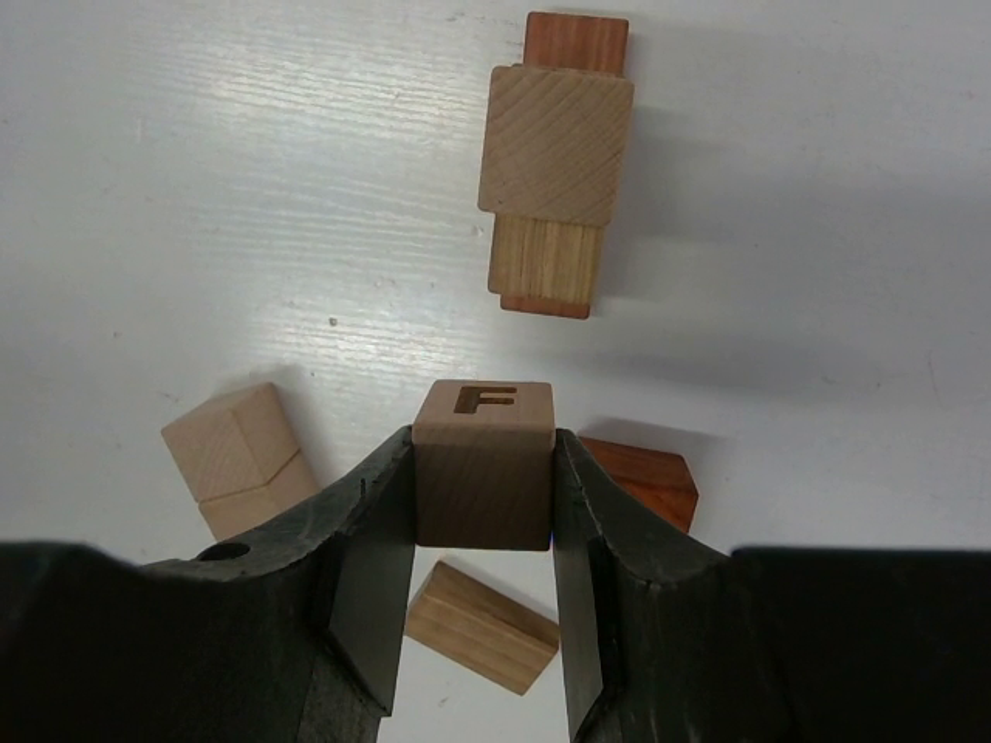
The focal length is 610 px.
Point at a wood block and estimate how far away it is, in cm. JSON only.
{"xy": [459, 618], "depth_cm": 24.3}
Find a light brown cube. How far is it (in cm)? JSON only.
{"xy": [228, 448], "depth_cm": 21.1}
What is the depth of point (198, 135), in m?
0.208
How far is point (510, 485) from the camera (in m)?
0.130
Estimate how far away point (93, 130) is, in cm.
21.1
